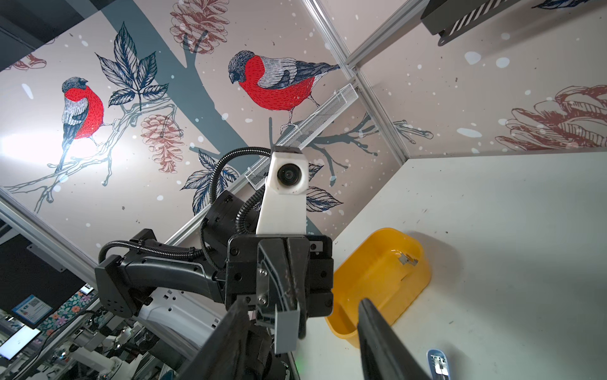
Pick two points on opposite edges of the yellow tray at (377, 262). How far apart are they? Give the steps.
Physical span ≈ 16.3 cm
Opposite edges: (346, 260), (403, 313)
Span in the image = √((403 − 346)² + (313 − 260)²) = 78 px
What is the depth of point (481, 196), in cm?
49.9
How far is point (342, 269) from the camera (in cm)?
53.6
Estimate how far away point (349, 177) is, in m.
0.85
